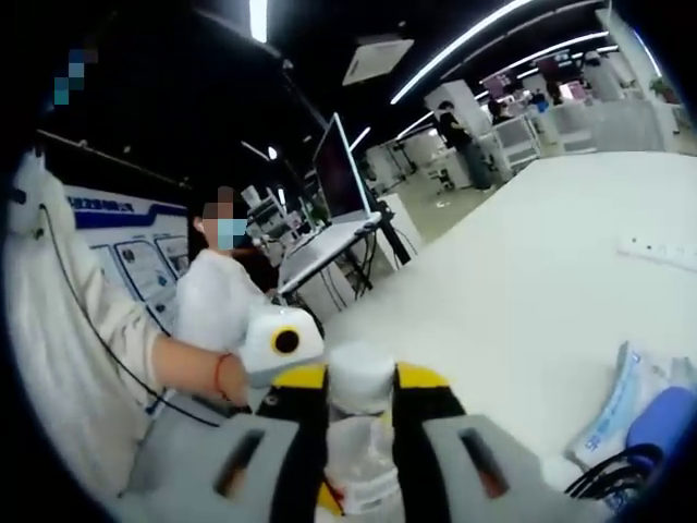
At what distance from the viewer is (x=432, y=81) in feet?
13.172

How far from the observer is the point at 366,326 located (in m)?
0.423

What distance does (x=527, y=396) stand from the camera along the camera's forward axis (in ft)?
0.470

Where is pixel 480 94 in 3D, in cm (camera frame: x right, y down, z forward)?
(299.2, -419.0, 378.6)

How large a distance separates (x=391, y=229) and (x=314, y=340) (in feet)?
1.678

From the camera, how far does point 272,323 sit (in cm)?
16.8

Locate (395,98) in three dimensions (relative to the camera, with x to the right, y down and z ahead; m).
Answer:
(0.862, -3.848, 4.182)

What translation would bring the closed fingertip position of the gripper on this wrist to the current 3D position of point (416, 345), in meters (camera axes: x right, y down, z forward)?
(0.072, 0.060, 0.177)

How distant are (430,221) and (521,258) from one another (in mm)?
3044

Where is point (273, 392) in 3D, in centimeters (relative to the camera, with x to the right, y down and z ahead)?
(-3.2, 4.9, 7.3)

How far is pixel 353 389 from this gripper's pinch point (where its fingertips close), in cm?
2.8

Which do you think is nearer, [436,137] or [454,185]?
[454,185]

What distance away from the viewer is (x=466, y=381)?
0.206 metres

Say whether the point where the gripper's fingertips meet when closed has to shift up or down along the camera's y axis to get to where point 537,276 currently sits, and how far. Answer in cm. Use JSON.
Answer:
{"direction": "up", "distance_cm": 4.0}

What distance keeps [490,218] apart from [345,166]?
14.81 inches

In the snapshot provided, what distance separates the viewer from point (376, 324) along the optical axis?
0.413 metres

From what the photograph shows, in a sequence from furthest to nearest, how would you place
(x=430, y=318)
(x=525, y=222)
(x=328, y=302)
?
(x=328, y=302), (x=525, y=222), (x=430, y=318)

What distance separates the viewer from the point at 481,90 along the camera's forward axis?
12.240ft

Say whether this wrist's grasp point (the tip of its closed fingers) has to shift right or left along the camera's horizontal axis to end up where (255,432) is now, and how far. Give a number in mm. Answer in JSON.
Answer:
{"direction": "left", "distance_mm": 42}

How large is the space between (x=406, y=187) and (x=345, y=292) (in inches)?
155.90

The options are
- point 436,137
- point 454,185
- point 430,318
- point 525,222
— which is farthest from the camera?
point 436,137

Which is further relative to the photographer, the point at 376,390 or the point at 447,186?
the point at 447,186

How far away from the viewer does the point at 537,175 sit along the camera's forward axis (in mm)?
536

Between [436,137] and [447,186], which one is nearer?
[447,186]

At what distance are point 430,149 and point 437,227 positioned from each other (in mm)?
2997

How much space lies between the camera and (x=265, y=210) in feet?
14.746

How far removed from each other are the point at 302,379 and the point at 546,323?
266 mm
